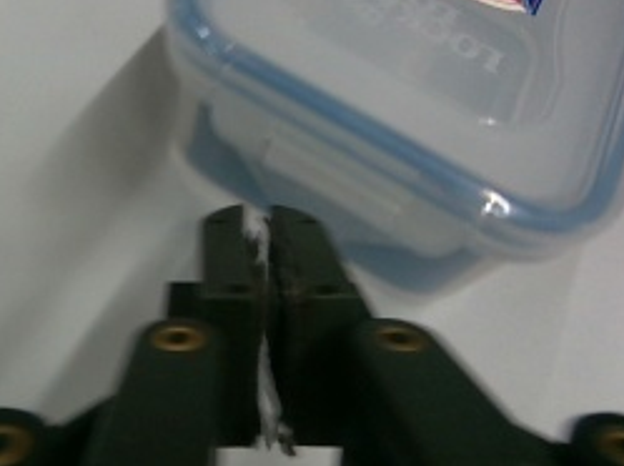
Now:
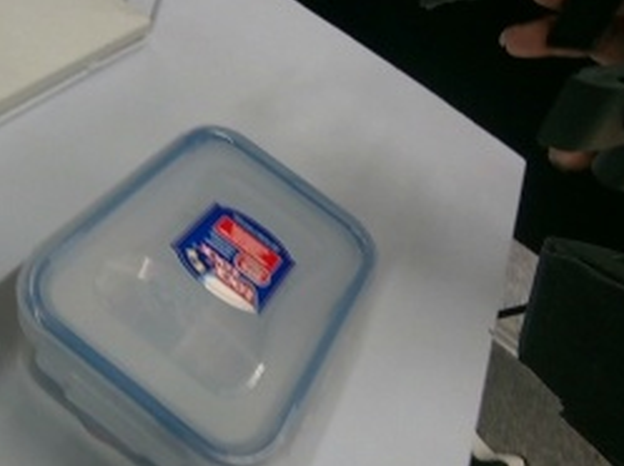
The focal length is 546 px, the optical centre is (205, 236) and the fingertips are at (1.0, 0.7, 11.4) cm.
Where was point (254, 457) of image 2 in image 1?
[581, 216]
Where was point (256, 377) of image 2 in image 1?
[546, 104]
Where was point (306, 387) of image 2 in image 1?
out of view
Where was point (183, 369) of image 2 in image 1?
[439, 100]
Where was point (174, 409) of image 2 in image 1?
[444, 156]
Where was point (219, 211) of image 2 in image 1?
out of view
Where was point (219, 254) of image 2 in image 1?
out of view
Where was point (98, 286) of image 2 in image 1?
out of view
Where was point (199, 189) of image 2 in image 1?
out of view
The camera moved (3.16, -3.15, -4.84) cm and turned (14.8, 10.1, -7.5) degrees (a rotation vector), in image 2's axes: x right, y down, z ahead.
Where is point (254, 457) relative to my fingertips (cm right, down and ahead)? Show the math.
Same point in image 1: (581, 216)
Lens distortion: small
Without the rotation = (581, 216) rotated by (-14.8, -10.1, 7.5) degrees = (453, 395)
Parallax in x = 453 - 254 = 199 px
Pixels from centre = 453 - 205 = 248 px
Depth = (focal length * move right - pixels from centre * move ahead) / parallax = (546 * 3.16 - 248 * (-4.84)) / 199 = (1725.36 - (-1200.32)) / 199 = 2925.68 / 199 = 14.7 cm
Right of the camera = (x - centre x) * depth / focal length = (254 - 205) * 14.7 / 546 = 1.3 cm
Down from the camera = (y - centre y) * depth / focal length = (457 - 236) * 14.7 / 546 = 5.9 cm
From the fingertips = (right, down, depth) - fingertips = (1.3, 5.9, 14.7) - (1.0, 0.7, 11.4) = (0.3, 5.2, 3.3) cm
Between the fingers? no
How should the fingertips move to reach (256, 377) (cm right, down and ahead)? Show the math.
Same point in image 1: (546, 104)
Lens distortion: small
Without the rotation = (546, 104) rotated by (-14.8, -10.1, 7.5) degrees = (424, 287)
Parallax in x = 424 - 256 = 168 px
Pixels from centre = 424 - 205 = 219 px
Depth = (focal length * move right - pixels from centre * move ahead) / parallax = (546 * 3.16 - 219 * (-4.84)) / 168 = (1725.36 - (-1059.96)) / 168 = 2785.32 / 168 = 16.6 cm
Right of the camera = (x - centre x) * depth / focal length = (256 - 205) * 16.6 / 546 = 1.6 cm
Down from the camera = (y - centre y) * depth / focal length = (377 - 236) * 16.6 / 546 = 4.3 cm
From the fingertips = (right, down, depth) - fingertips = (1.6, 4.3, 16.6) - (1.0, 0.7, 11.4) = (0.6, 3.6, 5.2) cm
Between the fingers? no
